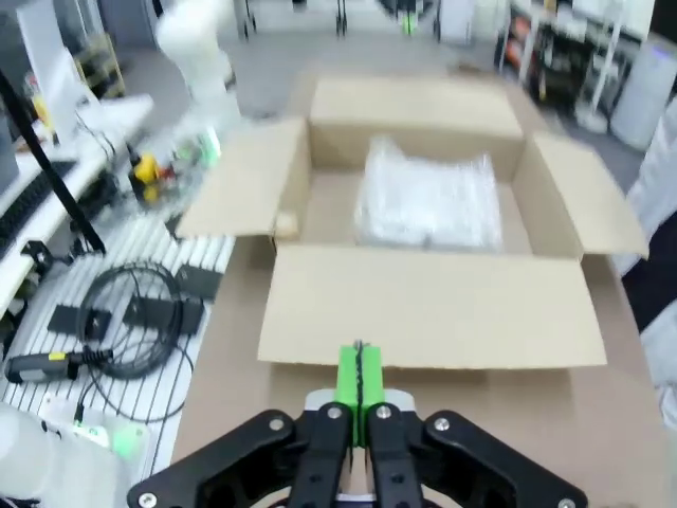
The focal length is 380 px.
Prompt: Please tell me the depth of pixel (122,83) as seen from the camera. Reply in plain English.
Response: 2820mm or so.

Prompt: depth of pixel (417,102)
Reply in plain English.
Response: Roughly 570mm.

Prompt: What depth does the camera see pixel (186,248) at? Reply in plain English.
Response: It's about 725mm away.

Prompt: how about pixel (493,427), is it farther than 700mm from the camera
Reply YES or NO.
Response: NO

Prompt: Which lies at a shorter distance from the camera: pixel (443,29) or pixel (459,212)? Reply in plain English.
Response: Pixel (459,212).

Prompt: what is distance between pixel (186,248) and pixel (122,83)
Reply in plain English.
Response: Around 3152mm.

